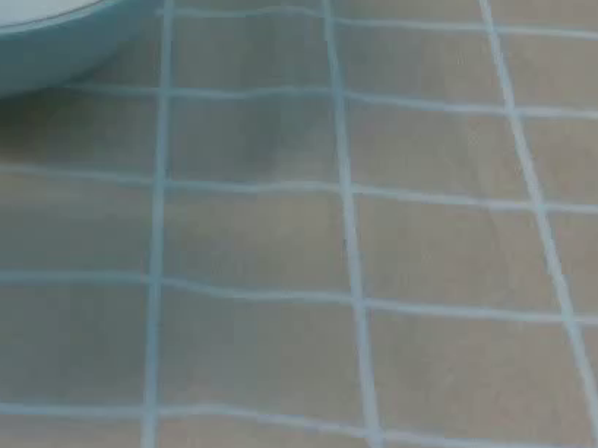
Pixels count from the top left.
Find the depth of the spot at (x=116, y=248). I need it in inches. about 12.5 inches
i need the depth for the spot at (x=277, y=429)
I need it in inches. about 11.2 inches
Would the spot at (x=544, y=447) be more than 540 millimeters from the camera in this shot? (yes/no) no
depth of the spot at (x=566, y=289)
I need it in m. about 0.328 meters
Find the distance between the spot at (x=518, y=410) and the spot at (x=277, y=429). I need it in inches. about 2.1 inches
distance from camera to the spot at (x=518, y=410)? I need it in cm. about 29.8 centimeters
